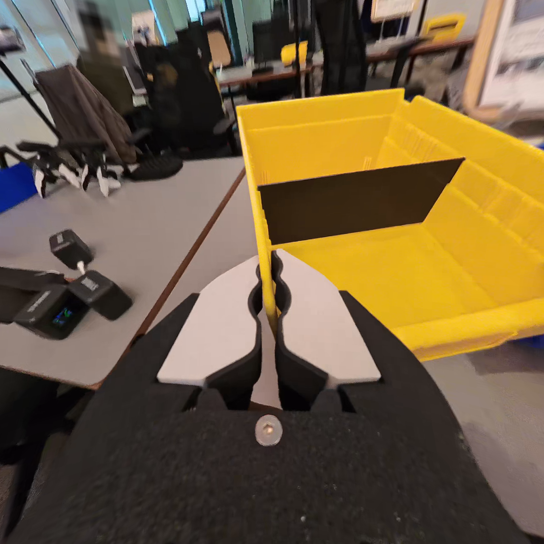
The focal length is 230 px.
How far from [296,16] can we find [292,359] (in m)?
2.06

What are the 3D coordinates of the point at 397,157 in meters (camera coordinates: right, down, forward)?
(0.163, -0.149, 0.296)

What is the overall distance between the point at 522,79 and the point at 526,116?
5.9 centimetres

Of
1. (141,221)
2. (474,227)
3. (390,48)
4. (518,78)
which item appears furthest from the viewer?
(390,48)

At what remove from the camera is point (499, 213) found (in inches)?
7.54

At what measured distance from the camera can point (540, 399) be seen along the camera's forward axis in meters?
0.23

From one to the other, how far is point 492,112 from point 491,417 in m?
0.51

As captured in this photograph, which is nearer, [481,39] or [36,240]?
[481,39]

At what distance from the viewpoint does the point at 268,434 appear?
52 mm

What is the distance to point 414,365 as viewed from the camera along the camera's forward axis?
6.6 cm

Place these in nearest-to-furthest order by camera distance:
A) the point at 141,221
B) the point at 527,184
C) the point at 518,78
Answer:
the point at 527,184, the point at 518,78, the point at 141,221

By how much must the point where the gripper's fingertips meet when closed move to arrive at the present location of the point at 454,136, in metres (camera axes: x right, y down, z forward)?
(0.178, -0.121, 0.078)

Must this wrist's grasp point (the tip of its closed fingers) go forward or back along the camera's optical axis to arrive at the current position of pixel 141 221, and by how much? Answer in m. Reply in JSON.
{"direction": "forward", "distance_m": 0.463}

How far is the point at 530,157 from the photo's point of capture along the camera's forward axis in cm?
16.7

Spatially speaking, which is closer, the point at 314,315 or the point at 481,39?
the point at 314,315

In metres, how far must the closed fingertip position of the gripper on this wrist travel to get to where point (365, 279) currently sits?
0.13

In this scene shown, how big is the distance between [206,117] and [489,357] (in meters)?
1.70

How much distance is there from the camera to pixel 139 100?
2183 mm

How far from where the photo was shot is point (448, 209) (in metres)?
0.23

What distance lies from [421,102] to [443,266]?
182 millimetres

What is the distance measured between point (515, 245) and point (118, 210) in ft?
2.70

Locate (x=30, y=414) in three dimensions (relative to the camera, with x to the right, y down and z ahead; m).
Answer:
(-0.577, 0.341, 0.544)

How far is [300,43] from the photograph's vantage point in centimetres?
191.3

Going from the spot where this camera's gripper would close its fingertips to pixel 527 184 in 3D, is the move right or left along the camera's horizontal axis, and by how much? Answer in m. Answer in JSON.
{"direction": "right", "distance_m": 0.193}

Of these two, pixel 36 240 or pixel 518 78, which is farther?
pixel 36 240

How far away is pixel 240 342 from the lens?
7.3 centimetres

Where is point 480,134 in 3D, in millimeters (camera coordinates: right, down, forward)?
(180, -120, 198)
